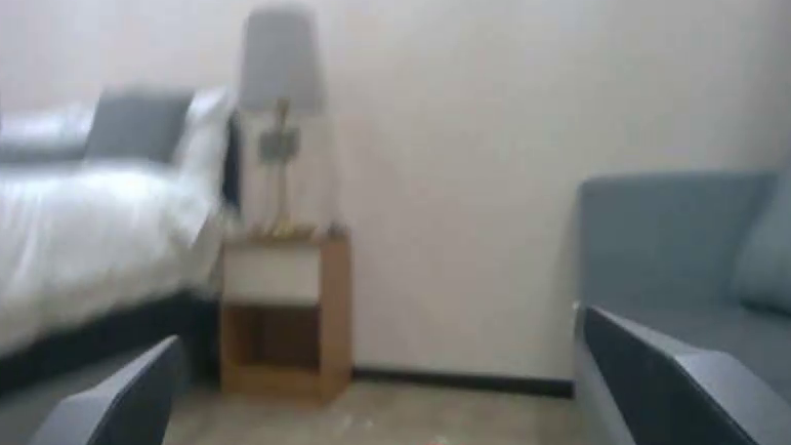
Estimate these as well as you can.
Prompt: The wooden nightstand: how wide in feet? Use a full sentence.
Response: For the wooden nightstand, the width is 1.6 feet.

